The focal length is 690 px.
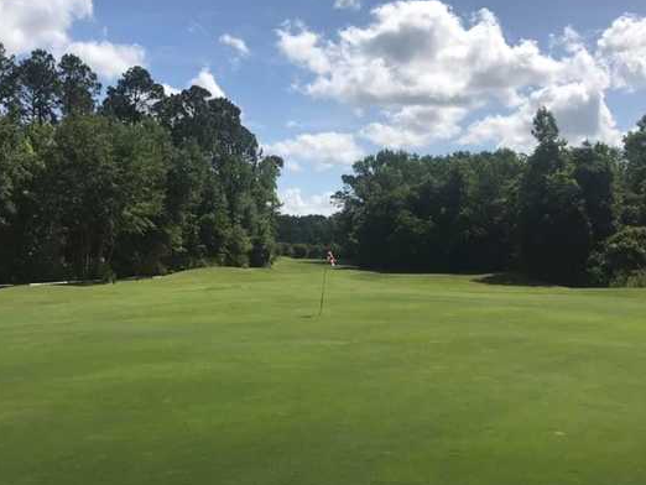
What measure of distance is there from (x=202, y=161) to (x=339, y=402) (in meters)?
63.2

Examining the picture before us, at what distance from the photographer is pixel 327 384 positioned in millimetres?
10223

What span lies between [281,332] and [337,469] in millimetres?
10107

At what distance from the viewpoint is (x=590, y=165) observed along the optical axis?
5503 centimetres

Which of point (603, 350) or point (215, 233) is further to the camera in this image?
point (215, 233)

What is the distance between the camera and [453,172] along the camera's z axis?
3139 inches

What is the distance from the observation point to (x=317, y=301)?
25718 mm

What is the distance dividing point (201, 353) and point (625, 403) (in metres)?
7.79

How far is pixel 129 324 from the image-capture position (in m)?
19.1

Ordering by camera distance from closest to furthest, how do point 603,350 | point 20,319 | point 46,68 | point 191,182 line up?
point 603,350, point 20,319, point 191,182, point 46,68

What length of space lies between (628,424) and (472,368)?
381cm

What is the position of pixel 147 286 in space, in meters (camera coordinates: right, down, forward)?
(-10.60, 2.66, 41.67)

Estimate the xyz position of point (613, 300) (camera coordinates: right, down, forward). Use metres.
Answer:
(11.18, 2.22, 26.31)

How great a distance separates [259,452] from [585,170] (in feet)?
176

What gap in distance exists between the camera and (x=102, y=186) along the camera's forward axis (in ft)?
164

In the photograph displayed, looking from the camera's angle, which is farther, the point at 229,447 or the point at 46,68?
the point at 46,68

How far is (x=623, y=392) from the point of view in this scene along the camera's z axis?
976 centimetres

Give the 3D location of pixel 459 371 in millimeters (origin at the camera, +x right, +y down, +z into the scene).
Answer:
(2258, 2137, 11308)

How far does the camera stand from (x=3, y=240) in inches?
1984

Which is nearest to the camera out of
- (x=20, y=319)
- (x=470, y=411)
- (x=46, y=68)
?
(x=470, y=411)

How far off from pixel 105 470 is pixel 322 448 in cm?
211

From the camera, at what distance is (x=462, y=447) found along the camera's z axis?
7079 mm

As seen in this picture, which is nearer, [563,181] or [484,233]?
[563,181]
